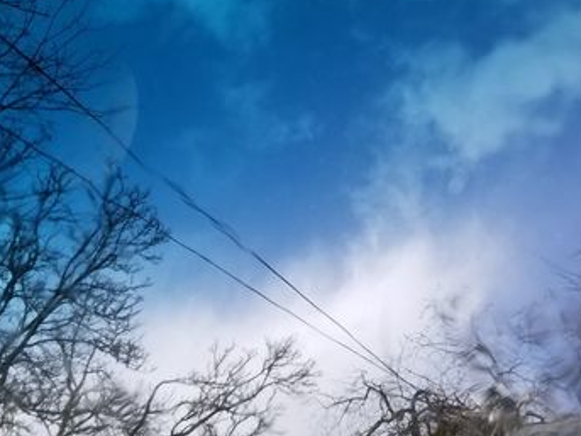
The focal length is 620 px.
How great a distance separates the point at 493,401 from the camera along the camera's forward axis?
1606 cm

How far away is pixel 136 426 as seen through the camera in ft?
52.5

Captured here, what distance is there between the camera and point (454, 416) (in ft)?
48.2

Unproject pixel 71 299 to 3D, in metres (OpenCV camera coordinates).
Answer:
(-3.78, 1.41, 10.51)

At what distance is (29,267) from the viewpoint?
24.3 ft

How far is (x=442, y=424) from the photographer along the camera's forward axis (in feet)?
47.6

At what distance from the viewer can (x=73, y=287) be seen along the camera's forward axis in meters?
10.5

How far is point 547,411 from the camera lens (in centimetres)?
1587

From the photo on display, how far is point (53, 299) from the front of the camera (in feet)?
32.5

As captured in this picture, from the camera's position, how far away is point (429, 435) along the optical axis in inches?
569
